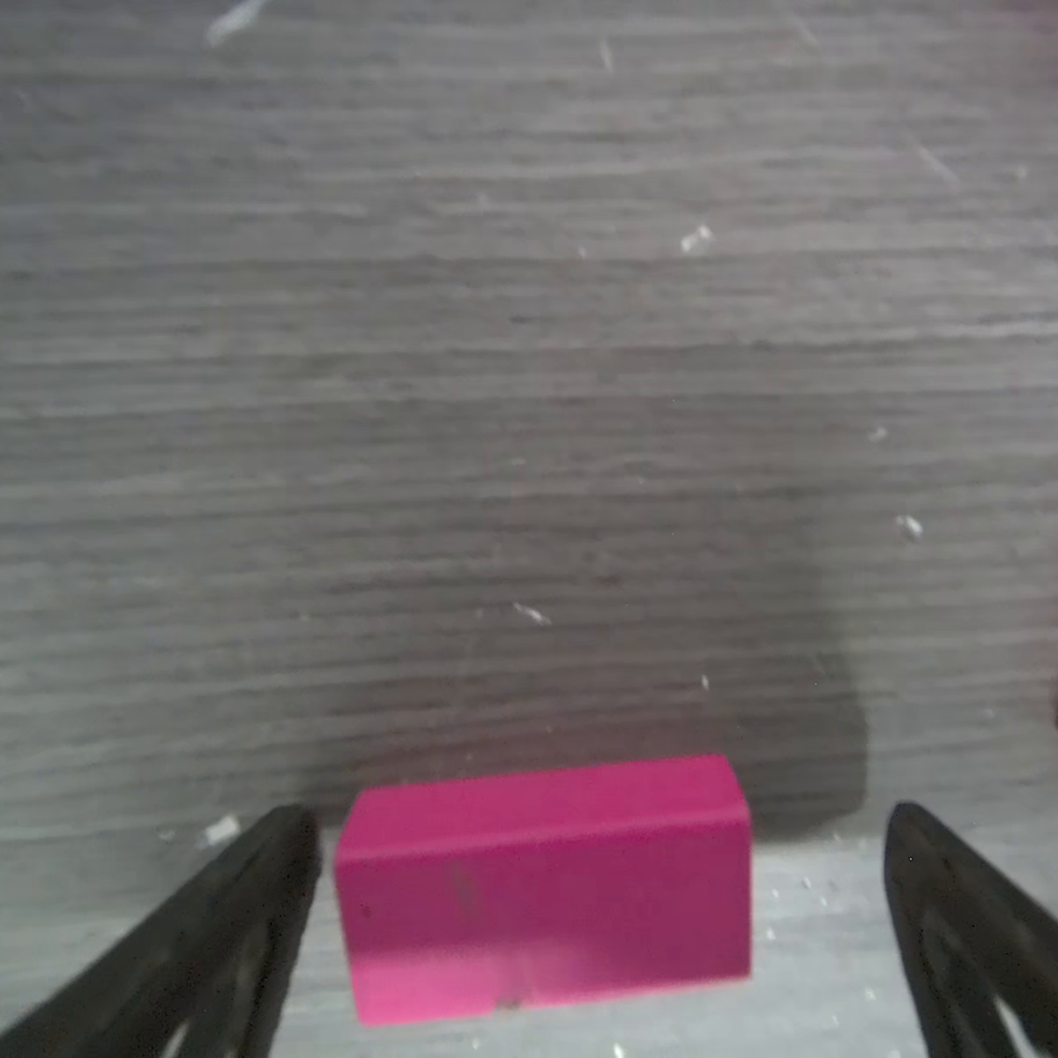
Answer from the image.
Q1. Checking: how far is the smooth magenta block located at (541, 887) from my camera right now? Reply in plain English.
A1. From the lens, the smooth magenta block located at (541, 887) is about 3.2in away.

